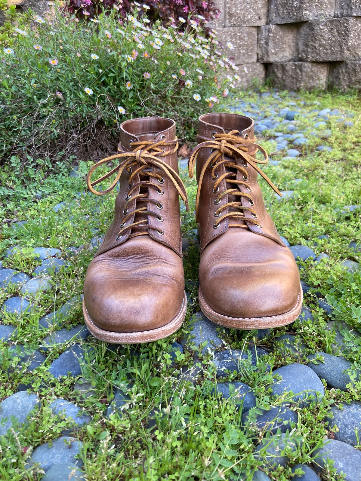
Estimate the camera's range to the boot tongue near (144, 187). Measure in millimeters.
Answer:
598
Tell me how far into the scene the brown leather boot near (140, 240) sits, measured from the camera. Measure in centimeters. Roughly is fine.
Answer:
56
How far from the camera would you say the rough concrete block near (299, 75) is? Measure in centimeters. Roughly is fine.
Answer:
173
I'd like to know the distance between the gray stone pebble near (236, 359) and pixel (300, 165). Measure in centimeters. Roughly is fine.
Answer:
59
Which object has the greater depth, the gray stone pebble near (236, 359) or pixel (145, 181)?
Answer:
pixel (145, 181)
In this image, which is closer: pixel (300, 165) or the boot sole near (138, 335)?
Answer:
boot sole near (138, 335)
